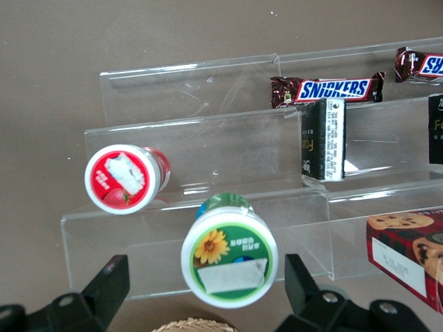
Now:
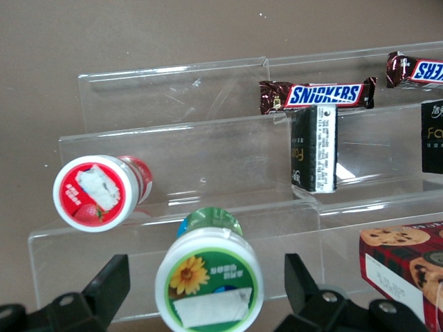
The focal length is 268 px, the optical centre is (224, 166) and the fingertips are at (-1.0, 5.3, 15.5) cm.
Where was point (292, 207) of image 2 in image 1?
[302, 193]
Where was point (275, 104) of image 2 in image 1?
[285, 99]
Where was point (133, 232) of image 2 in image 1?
[154, 216]
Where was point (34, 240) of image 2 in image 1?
[66, 222]
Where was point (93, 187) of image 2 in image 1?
[121, 173]
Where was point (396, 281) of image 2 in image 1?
[400, 260]
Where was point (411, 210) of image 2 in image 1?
[417, 198]
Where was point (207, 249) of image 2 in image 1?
[227, 224]
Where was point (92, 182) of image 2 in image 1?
[119, 168]
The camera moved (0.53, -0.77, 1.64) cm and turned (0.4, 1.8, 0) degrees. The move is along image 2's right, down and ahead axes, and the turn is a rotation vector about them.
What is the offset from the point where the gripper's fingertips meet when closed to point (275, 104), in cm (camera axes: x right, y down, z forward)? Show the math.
Same point in image 1: (285, 99)
Lens distortion: small
With the camera's turn undone = (285, 99) rotated by (-0.4, -1.8, 0) degrees = (276, 101)
Disparity in y = 101 - 104 = -3 px, too small to triangulate
Depth by eye ≈ 32.2 cm
Right of the camera = (x - centre x) × depth / focal length = (275 - 224) × 32.2 / 268 = 6.1 cm
Down from the camera = (y - centre y) × depth / focal length = (104 - 166) × 32.2 / 268 = -7.4 cm
From the fingertips = (right, down, depth) - fingertips = (6.1, -7.4, 32.2) - (-1.0, 5.3, 15.5) = (7.1, -12.7, 16.7) cm
Is that point where the fingertips would close? no
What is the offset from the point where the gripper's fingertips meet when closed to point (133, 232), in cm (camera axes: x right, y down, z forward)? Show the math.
Same point in image 1: (154, 216)
Lens distortion: small
With the camera's turn undone = (154, 216) rotated by (-0.4, -1.8, 0) degrees = (145, 218)
Disparity in y = 218 - 232 = -14 px
Pixels from centre = 218 - 166 = 52 px
Depth = (focal length × move down - pixels from centre × move ahead) / disparity = (268 × (-0.77) - 52 × 1.64) / (-14) = (-206.36 - 85.28) / (-14) = -291.64 / (-14) = 20.8 cm
Right of the camera = (x - centre x) × depth / focal length = (133 - 224) × 20.8 / 268 = -7.1 cm
Down from the camera = (y - centre y) × depth / focal length = (232 - 166) × 20.8 / 268 = 5.1 cm
From the fingertips = (right, down, depth) - fingertips = (-7.1, 5.1, 20.8) - (-1.0, 5.3, 15.5) = (-6.1, -0.2, 5.3) cm
Is that point where the fingertips would close? no
